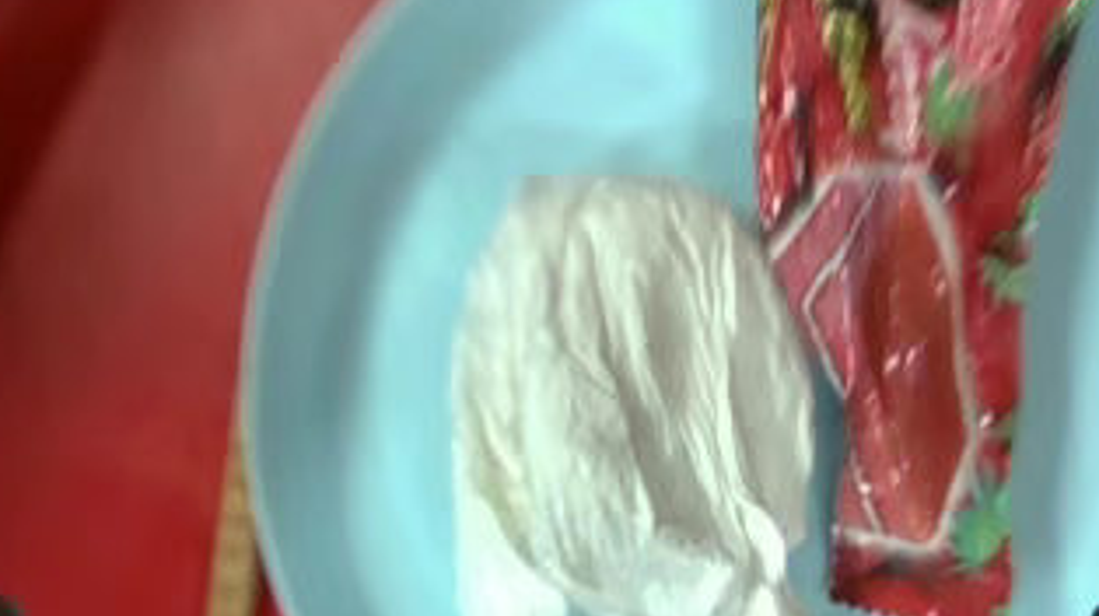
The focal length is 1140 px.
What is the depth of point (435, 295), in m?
0.19
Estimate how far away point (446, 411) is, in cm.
18.8
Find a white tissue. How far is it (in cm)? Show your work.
Position in the image: (628, 362)
Edges: (455, 474), (808, 465)
Apparent size = √((808 - 455)² + (474 - 465)²) = 353 px
Real size ≈ 5.3 cm
Depth = focal length × real size / apparent size = 1140 × 5.3 / 353 = 17.1 cm
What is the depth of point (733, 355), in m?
0.16
